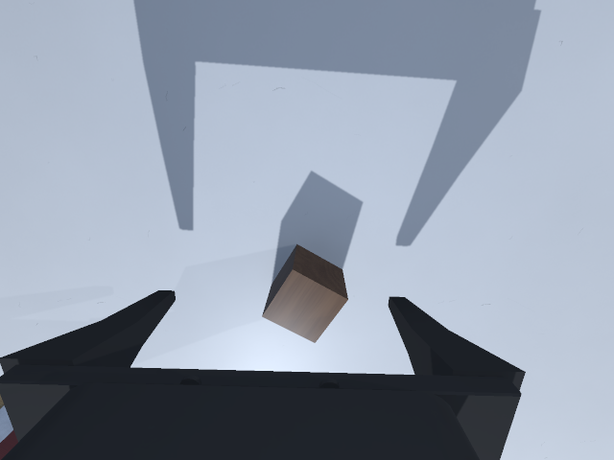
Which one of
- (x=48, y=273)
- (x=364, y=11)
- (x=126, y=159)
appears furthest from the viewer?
(x=48, y=273)

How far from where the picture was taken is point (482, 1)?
10.5 centimetres

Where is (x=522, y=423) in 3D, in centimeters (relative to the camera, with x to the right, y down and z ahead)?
(13.9, 12.5, 17.7)

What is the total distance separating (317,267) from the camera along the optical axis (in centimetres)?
12.9

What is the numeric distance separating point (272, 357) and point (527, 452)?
0.612 ft

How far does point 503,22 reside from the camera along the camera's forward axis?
0.11m

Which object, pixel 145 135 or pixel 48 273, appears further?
pixel 48 273

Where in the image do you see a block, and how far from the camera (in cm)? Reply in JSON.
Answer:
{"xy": [306, 294], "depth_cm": 11.8}

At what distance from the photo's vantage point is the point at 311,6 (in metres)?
0.11

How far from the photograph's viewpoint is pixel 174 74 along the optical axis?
116 millimetres

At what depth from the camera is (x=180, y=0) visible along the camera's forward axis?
108mm

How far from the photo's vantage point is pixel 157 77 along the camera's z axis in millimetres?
117

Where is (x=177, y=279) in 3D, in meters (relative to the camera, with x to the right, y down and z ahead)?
(-0.070, 0.027, 0.150)

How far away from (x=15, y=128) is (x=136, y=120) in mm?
57

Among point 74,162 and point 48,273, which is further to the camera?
point 48,273

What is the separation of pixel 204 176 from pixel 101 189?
5.2 cm

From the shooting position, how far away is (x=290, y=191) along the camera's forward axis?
13.1 centimetres
